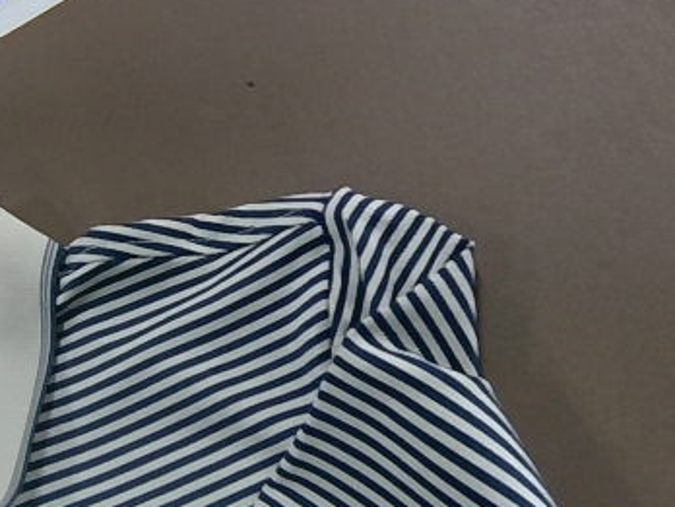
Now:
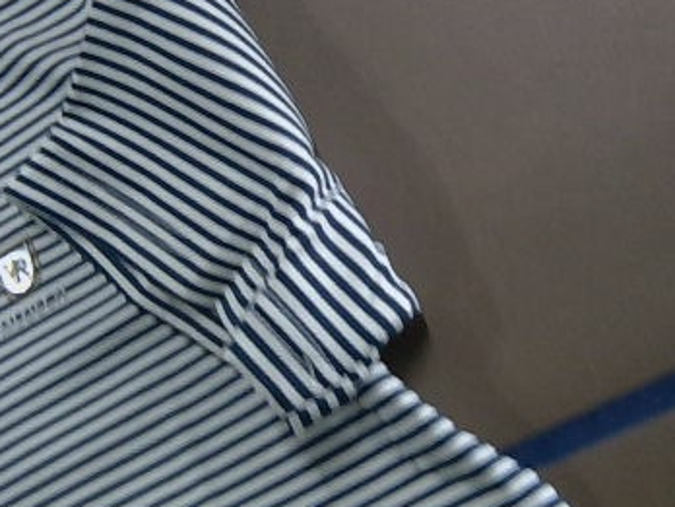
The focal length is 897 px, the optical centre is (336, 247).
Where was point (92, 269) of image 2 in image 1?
out of view
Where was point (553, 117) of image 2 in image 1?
out of view
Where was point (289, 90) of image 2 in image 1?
[553, 501]
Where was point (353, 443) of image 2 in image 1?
out of view
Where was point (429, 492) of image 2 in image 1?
out of view
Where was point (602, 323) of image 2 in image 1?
out of view
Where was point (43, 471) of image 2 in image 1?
out of view
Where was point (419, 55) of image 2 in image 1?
out of view
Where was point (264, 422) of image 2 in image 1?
out of view
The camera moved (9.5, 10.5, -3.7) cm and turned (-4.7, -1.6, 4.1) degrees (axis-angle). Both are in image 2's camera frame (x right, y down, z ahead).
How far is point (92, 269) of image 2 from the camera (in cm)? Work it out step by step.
Match in image 1: out of view, so can't triangulate
Estimated depth ≈ 33.0 cm
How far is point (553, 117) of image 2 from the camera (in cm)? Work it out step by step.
Match in image 1: out of view, so can't triangulate
Estimated depth ≈ 28.0 cm
